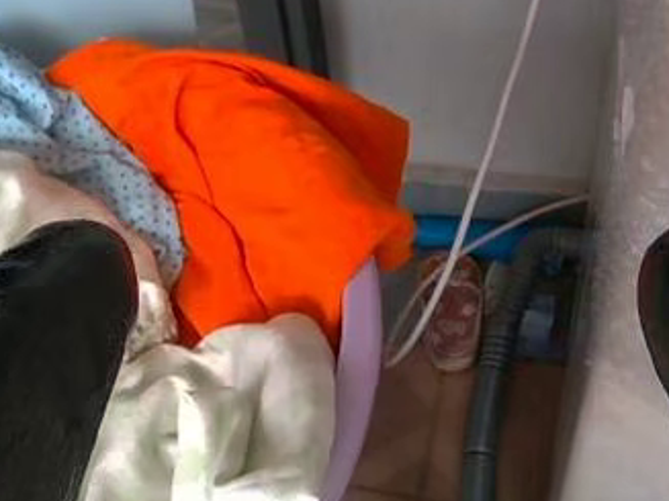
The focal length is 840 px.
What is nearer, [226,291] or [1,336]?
[1,336]

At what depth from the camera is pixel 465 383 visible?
93.2 centimetres

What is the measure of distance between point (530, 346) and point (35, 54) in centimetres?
66.1

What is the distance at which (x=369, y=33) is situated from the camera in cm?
93.4

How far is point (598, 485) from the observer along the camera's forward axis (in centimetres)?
48.9

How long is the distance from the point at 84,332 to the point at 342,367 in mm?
203

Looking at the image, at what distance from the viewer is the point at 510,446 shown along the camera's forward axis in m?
0.89

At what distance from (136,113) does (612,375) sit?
0.26m

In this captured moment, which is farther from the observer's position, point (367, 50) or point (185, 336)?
point (367, 50)

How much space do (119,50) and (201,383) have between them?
175mm

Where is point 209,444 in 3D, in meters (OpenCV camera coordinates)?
(-0.040, 0.062, 0.263)

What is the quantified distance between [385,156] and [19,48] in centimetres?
21.2

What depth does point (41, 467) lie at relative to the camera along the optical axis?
0.08 metres

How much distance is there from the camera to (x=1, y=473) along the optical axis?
0.07 m

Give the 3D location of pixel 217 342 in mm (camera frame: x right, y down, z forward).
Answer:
(-48, 38, 339)

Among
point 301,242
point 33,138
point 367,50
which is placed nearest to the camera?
point 301,242

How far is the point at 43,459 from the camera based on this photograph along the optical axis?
0.254 ft

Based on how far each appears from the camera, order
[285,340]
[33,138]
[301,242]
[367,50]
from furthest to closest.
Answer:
[367,50]
[33,138]
[301,242]
[285,340]

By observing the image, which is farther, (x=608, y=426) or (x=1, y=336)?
(x=608, y=426)

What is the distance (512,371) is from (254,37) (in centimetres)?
47.7

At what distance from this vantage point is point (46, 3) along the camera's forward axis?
1.439ft

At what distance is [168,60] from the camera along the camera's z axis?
15.03 inches

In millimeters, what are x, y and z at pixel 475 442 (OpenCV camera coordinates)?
(152, 205, 879)
